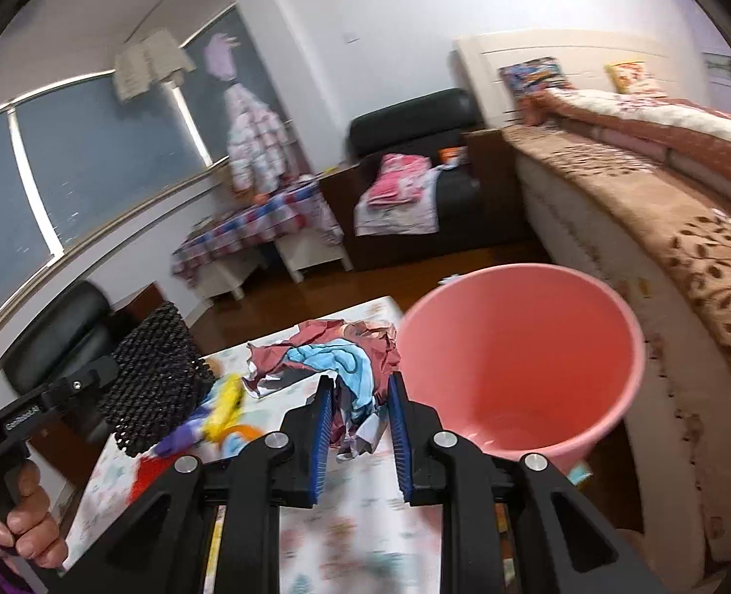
Which is nearer to us in this shot, point (449, 224) or point (231, 418)?
point (231, 418)

Depth estimate for point (425, 131), please. Answer in meters.
1.544

In the actual world, point (120, 435) is how far from point (231, 418), in meters?
0.178

